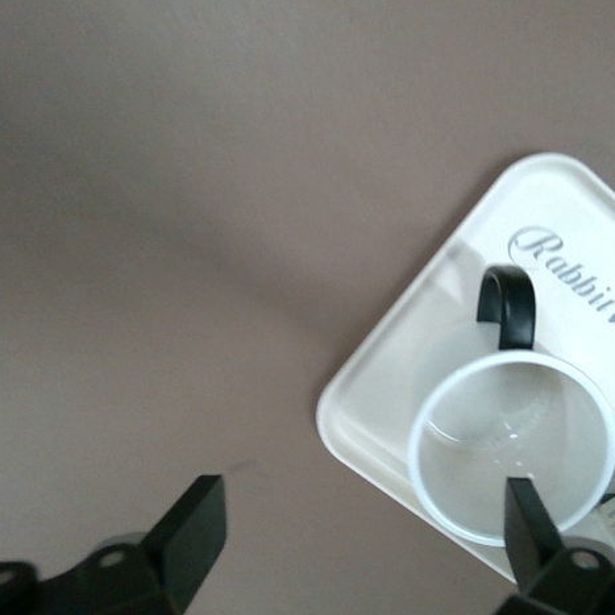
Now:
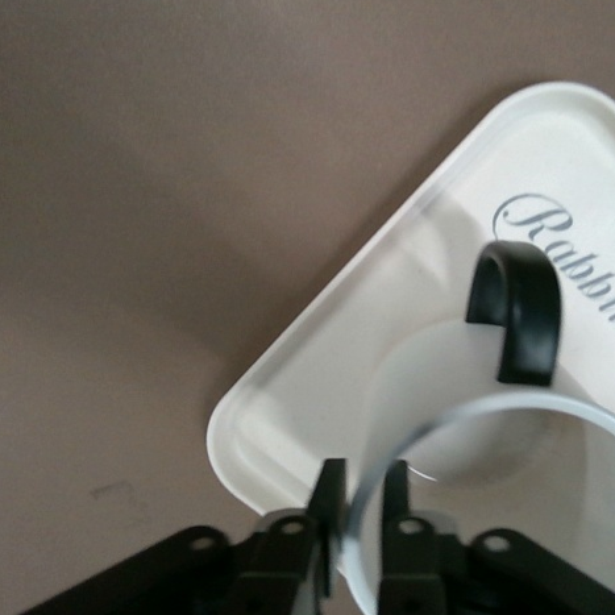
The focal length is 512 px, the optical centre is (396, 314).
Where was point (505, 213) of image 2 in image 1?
[516, 242]
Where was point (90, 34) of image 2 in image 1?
[233, 150]
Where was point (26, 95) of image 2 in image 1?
[191, 192]
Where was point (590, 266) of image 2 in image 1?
[579, 273]
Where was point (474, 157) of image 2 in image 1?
[492, 207]
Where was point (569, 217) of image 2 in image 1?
[560, 241]
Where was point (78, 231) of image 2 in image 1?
[223, 279]
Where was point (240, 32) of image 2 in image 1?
[330, 139]
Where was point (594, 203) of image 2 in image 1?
[577, 230]
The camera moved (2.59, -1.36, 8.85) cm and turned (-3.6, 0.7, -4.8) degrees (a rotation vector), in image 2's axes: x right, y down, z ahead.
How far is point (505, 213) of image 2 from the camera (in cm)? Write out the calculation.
Same point in image 1: (516, 242)
Lens distortion: small
Without the rotation = (516, 242) rotated by (3.6, -0.7, 4.8) degrees = (518, 219)
Shift in x = 518 - 505 = 13 px
Pixels from centre = 518 - 396 = 122 px
Depth = (focal length * move right - pixels from centre * move ahead) / shift = (512 * 2.59 - 122 * 8.85) / 13 = (1326.08 - 1079.7) / 13 = 246.38 / 13 = 19.0 cm
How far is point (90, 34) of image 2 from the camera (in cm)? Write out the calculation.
Same point in image 1: (233, 150)
Lens distortion: small
Without the rotation = (233, 150) rotated by (3.6, -0.7, 4.8) degrees = (238, 99)
Shift in x = 238 - 90 = 148 px
Pixels from centre = 238 - 396 = -158 px
Depth = (focal length * move right - pixels from centre * move ahead) / shift = (512 * 2.59 - (-158) * 8.85) / 148 = (1326.08 - (-1398.3)) / 148 = 2724.38 / 148 = 18.4 cm
